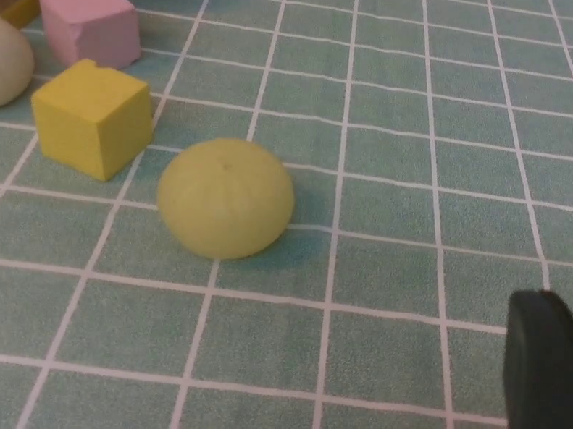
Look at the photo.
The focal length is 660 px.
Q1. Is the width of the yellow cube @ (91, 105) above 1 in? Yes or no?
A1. Yes.

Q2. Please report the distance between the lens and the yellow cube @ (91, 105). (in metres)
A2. Roughly 0.281 m.

